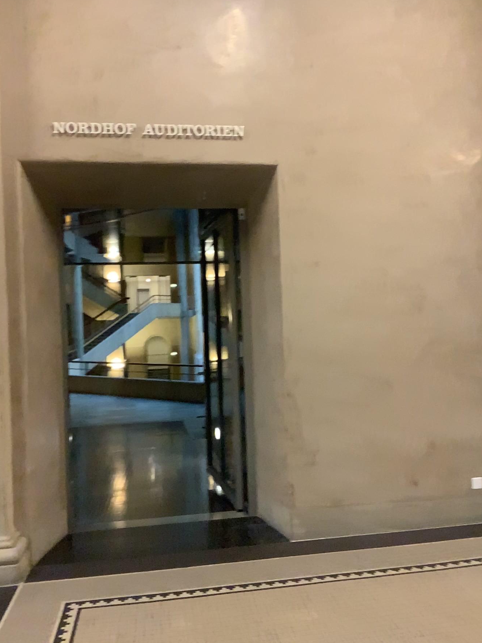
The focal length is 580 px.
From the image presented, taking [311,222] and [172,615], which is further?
[311,222]

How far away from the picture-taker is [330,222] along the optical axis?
167 inches

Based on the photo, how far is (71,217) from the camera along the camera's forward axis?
4.59 meters

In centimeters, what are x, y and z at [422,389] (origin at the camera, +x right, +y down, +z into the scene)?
(136, 50, 433)

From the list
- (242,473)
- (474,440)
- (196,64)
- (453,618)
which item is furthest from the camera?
(242,473)

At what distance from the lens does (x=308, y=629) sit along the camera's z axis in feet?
9.73

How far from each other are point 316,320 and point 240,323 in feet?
2.41

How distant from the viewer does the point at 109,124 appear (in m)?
3.99

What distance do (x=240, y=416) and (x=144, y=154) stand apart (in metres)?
2.19

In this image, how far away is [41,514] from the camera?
4.04 metres

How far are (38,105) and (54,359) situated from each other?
181cm

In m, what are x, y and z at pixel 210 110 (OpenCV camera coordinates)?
(-0.22, -1.49, 4.10)

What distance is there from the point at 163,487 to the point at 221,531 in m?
0.70

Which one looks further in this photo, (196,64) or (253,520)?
(253,520)

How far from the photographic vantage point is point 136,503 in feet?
15.7

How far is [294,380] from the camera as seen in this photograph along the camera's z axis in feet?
13.7

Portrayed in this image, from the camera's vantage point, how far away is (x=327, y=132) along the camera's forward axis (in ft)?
13.9

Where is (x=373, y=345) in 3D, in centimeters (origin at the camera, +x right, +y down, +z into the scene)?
(98, 18, 428)

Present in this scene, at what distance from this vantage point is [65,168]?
12.9ft

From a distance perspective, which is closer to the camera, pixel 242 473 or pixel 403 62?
pixel 403 62

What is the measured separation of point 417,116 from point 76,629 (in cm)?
402

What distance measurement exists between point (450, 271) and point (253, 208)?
61.5 inches

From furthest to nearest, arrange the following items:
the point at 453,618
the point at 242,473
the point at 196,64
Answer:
the point at 242,473 → the point at 196,64 → the point at 453,618
